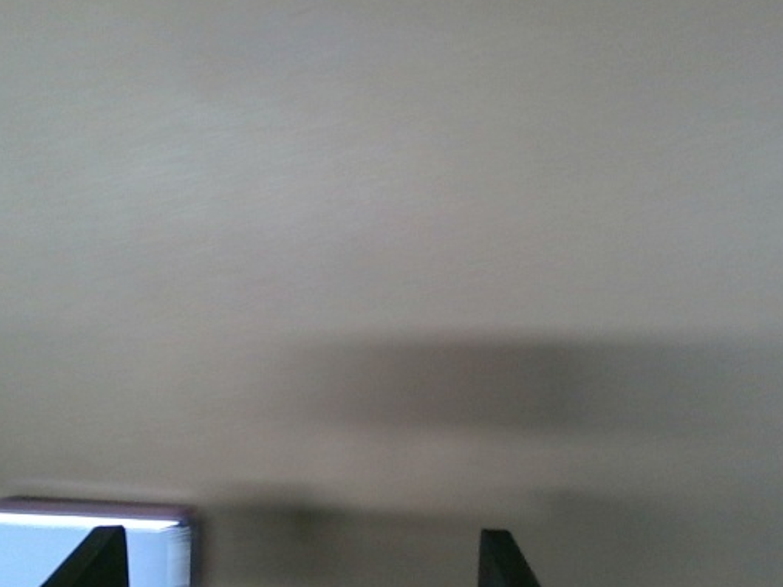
> To grab the phone, do I steer left or right?
left
> Along the gripper's pointing direction, would the phone lie beyond a 60 millimetres advance? Return a boolean.
false
